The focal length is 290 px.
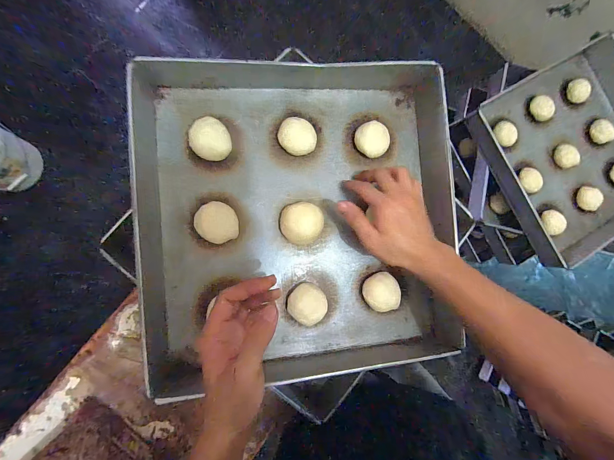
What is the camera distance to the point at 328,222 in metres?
0.437

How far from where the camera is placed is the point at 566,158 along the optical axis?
2.265ft

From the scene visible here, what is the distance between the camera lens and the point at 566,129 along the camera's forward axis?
0.710 m

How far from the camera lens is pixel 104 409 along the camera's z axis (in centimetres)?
52.9

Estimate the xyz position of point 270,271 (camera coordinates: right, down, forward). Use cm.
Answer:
(-5.3, 6.1, 41.8)

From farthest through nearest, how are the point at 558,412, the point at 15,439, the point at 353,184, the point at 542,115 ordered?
the point at 542,115 → the point at 15,439 → the point at 353,184 → the point at 558,412

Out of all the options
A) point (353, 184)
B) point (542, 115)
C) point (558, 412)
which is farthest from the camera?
point (542, 115)

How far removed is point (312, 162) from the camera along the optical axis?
437 mm

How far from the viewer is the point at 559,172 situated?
0.702m

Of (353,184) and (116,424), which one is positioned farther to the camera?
(116,424)

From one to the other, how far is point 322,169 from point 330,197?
44mm

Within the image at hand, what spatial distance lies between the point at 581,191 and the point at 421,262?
663 mm

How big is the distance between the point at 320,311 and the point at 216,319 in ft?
0.554

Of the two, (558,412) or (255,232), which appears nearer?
(558,412)

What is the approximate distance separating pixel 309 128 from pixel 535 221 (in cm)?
56.8

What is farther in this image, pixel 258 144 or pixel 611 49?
pixel 611 49

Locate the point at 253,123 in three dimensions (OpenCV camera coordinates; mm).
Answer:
(-77, -155, 415)

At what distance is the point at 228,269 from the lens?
40.7 cm

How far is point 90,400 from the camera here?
528 millimetres

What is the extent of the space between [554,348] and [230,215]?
1.278ft

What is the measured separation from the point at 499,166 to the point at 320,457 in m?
0.684

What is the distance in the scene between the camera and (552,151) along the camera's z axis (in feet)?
2.305

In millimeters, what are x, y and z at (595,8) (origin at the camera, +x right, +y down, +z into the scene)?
(1289, -988, 1275)
